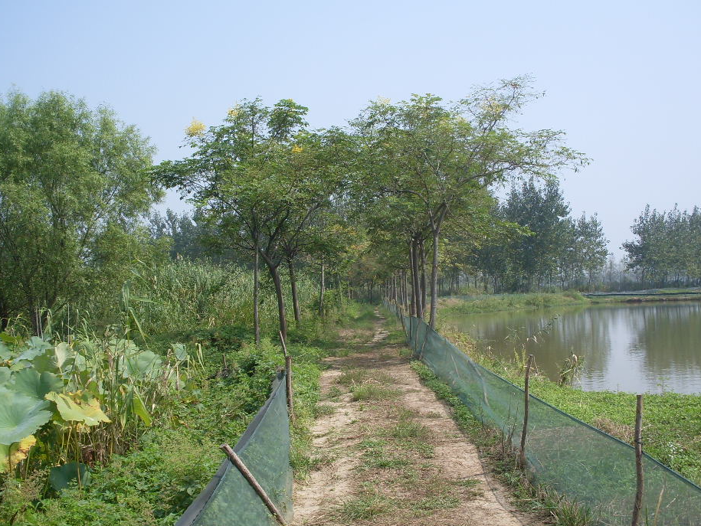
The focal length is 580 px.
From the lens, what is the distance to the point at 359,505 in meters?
5.75

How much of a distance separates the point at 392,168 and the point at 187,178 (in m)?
5.54

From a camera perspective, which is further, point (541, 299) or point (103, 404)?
point (541, 299)

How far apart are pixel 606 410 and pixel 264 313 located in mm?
14108

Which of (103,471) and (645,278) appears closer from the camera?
(103,471)

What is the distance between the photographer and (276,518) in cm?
518

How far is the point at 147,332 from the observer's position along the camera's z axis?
17802 mm

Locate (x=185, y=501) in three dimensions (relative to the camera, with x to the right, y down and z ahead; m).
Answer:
(-1.42, 2.06, 5.02)

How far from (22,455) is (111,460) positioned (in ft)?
3.72

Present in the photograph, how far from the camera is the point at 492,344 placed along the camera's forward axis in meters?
24.7

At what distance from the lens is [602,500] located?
4.55m

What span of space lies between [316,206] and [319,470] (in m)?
11.0

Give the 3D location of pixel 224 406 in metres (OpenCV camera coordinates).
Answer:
(-1.90, 2.15, 8.75)

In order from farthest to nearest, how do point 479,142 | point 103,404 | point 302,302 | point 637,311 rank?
point 637,311
point 302,302
point 479,142
point 103,404

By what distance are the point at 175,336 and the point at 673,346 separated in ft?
59.1

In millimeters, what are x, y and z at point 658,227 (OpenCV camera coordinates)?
(38610, -4517, 72295)

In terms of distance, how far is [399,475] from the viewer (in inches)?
260

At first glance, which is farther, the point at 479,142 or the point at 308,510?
the point at 479,142

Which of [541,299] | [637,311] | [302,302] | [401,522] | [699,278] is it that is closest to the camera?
[401,522]

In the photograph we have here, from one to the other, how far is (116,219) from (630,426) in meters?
19.6

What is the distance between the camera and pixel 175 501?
5.06 meters

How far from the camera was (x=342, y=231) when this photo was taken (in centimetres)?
1988

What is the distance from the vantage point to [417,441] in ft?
25.9
